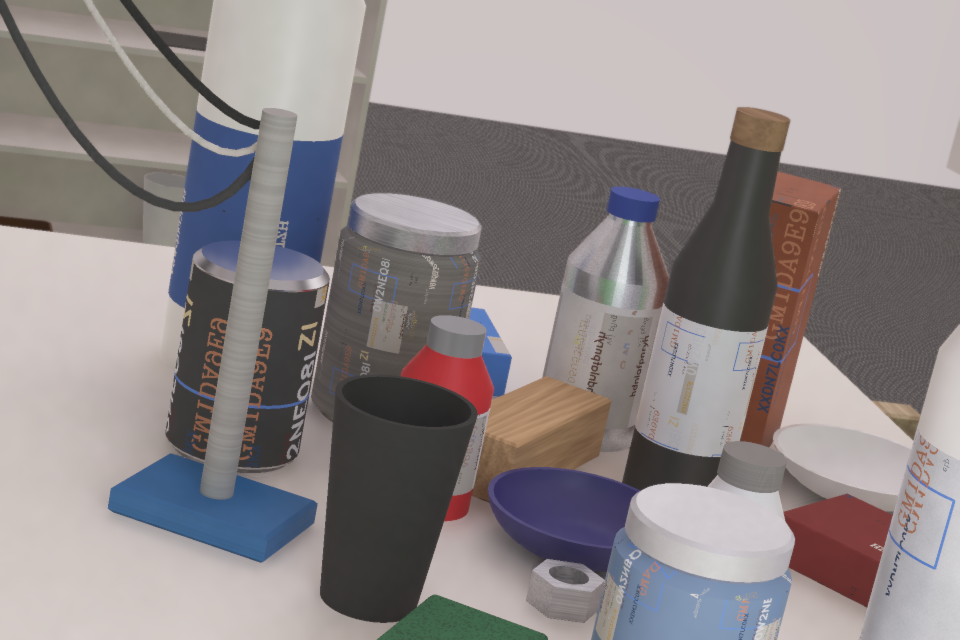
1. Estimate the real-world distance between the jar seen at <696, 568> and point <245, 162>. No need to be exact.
45 centimeters
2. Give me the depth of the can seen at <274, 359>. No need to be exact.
106 centimeters
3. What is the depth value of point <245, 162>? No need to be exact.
116 centimeters
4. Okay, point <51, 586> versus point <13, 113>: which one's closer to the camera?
point <51, 586>
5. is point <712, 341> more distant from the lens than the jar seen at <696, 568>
yes
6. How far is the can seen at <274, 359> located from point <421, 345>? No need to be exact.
12 centimeters
